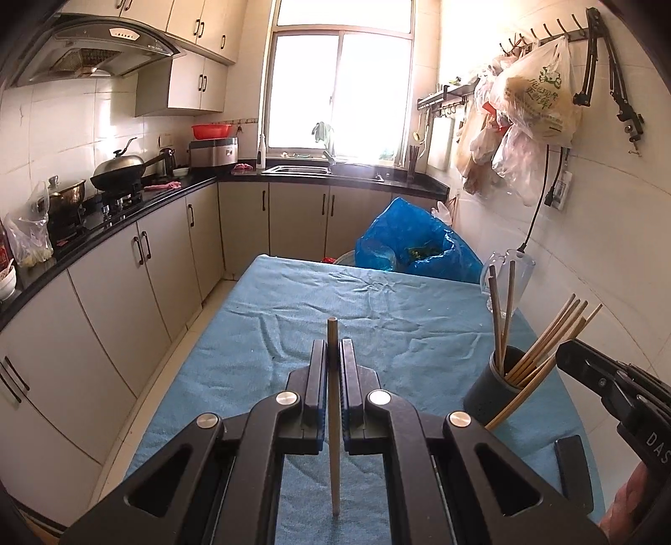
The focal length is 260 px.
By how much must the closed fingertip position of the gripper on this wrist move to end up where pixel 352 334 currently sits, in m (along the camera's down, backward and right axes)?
(0.060, -0.316, 0.035)

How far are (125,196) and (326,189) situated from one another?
3.657 ft

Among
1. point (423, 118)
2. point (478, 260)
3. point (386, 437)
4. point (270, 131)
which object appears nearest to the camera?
point (386, 437)

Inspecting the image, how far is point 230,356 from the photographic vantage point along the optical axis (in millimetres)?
368

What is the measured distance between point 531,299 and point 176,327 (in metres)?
1.594

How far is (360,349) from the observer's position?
0.417 m

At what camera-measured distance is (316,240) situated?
63.63 inches

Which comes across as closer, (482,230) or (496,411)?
(496,411)

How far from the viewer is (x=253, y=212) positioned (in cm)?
154.8

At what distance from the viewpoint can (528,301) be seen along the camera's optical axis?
25.08 inches

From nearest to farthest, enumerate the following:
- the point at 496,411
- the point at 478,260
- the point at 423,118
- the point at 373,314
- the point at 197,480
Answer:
the point at 197,480 < the point at 496,411 < the point at 373,314 < the point at 478,260 < the point at 423,118

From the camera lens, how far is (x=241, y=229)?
161.5 cm

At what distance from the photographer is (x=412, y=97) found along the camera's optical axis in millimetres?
1536

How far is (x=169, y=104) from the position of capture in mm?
1010

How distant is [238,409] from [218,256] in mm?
1563

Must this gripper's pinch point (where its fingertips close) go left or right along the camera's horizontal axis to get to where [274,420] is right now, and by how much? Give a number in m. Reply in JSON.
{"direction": "left", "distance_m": 0.018}

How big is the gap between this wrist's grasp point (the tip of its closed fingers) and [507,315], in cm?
26.6

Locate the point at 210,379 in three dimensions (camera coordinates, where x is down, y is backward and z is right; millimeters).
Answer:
(143, -324, -177)

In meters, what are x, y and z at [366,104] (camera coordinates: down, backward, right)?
(-1.392, -1.675, 0.264)

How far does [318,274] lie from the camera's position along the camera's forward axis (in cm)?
60.6

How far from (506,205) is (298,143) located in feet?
5.536

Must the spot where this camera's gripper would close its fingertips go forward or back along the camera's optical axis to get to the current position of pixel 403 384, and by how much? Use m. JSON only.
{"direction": "forward", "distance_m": 0.227}

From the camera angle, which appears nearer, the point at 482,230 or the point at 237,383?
the point at 237,383

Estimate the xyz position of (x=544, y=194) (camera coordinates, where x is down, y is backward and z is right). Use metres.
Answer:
(-0.259, -0.545, 0.635)

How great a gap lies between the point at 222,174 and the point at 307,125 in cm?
84.6

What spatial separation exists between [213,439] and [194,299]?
1557mm

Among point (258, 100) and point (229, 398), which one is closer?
point (229, 398)
